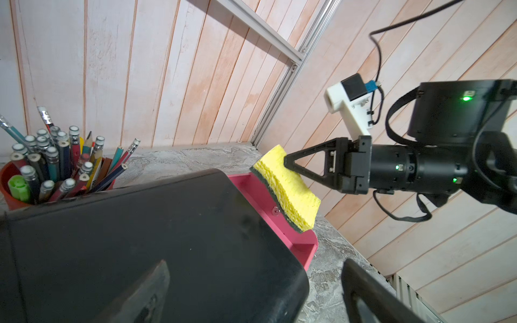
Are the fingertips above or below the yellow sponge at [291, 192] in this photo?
Below
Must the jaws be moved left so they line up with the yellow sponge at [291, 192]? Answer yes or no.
No
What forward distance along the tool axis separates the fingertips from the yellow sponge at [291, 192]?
0.138 meters
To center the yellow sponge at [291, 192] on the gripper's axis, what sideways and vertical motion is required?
0.050 meters to the right, 0.052 meters down
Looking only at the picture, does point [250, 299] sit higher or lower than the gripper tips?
Lower
